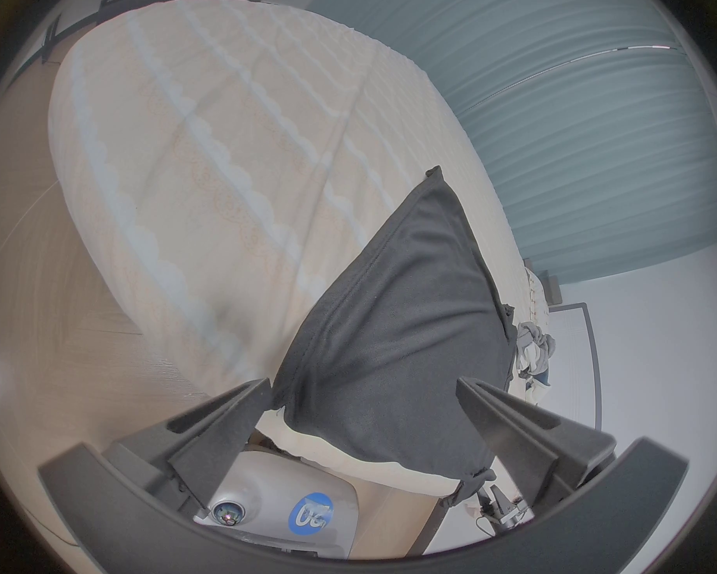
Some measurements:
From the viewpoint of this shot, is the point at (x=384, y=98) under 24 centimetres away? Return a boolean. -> false
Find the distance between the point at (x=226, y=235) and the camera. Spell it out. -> eleven centimetres
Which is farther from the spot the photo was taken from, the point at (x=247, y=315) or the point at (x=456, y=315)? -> the point at (x=456, y=315)
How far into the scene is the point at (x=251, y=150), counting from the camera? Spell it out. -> thirteen centimetres
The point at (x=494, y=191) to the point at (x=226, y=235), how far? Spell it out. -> one hundred thirty-two centimetres
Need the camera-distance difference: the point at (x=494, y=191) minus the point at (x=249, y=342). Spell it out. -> eighty-five centimetres
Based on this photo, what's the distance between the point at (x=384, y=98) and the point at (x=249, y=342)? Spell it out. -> forty-six centimetres
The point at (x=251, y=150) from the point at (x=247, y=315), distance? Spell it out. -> thirteen centimetres
